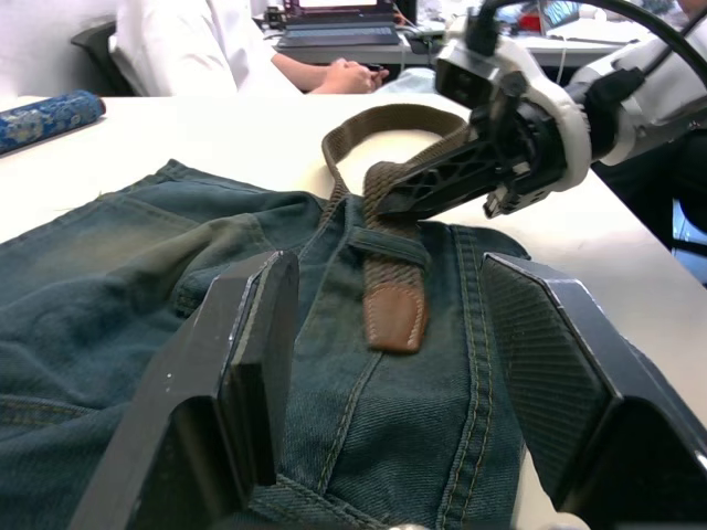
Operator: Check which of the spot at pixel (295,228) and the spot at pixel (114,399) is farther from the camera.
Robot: the spot at pixel (295,228)
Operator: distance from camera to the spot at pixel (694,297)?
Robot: 273 millimetres
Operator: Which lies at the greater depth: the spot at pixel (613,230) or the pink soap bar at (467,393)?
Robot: This photo doesn't show any pink soap bar.
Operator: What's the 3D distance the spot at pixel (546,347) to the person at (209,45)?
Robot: 888 millimetres
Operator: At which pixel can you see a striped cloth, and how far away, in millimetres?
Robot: I'd need a view that shows the striped cloth, and this one doesn't.
